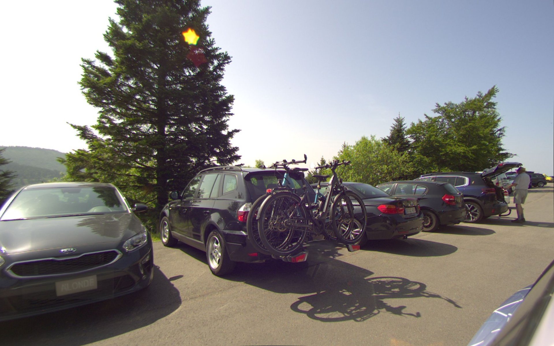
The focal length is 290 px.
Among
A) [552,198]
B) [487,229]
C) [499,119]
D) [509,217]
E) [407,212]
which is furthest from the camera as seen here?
[499,119]

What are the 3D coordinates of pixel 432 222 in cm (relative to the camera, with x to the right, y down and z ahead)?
(436, 139, 786)

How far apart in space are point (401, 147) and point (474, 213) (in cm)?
2227

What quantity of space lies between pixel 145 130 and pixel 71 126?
248 cm

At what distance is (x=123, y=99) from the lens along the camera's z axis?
32.8ft

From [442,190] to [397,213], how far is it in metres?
3.19

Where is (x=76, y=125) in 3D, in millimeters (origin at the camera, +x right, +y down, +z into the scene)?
(-6866, -1486, 10015)

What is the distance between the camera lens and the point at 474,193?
9.32 meters

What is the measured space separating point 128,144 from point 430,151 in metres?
29.7

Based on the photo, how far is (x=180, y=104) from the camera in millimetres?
10948

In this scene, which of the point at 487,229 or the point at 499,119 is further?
the point at 499,119

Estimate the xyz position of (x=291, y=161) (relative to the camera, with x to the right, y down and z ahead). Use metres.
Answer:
(0.23, -0.10, 3.64)

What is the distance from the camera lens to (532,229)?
26.0ft

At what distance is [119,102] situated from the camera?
9.89 meters

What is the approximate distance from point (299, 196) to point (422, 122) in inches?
1175

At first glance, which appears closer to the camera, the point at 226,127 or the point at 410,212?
the point at 410,212

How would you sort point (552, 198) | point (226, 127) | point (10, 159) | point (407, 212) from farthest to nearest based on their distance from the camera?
point (552, 198), point (10, 159), point (226, 127), point (407, 212)

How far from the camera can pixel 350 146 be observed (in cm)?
3007

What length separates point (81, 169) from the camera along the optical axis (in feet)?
36.7

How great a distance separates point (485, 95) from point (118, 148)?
103 ft

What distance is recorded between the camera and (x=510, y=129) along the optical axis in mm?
33363

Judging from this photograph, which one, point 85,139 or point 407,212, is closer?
point 407,212

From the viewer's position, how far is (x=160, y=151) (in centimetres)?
999
